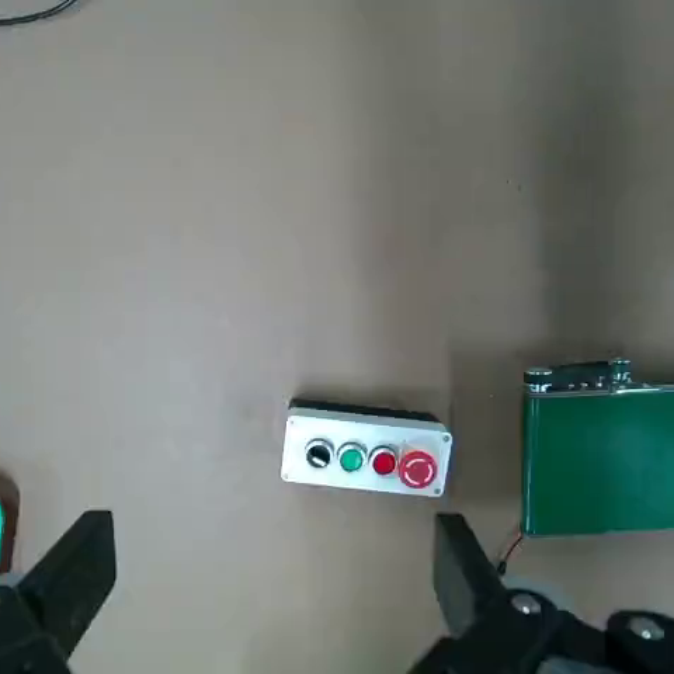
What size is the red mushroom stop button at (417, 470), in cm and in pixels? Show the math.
True size ≈ 3.8 cm
Endpoints: (417, 450), (417, 487)
Apparent size = 487 - 450 = 37 px
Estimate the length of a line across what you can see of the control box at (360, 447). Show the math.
True size ≈ 17.0 cm
Endpoints: (285, 439), (450, 457)
Apparent size = sqrt((450 - 285)^2 + (457 - 439)^2) = 166 px
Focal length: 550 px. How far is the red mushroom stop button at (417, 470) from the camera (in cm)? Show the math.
Distance = focal length * true size / apparent size = 550 * 3.8 / 37 = 56.5 cm
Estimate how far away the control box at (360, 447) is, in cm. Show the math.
Distance = focal length * true size / apparent size = 550 * 17.0 / 166 = 56.3 cm
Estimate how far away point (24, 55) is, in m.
0.557
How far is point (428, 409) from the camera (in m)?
0.620
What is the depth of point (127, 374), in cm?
61.2
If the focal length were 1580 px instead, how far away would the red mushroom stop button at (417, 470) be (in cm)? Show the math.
Distance = focal length * true size / apparent size = 1580 * 3.8 / 37 = 162.3 cm
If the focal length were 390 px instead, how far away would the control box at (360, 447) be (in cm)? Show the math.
Distance = focal length * true size / apparent size = 390 * 17.0 / 166 = 39.9 cm
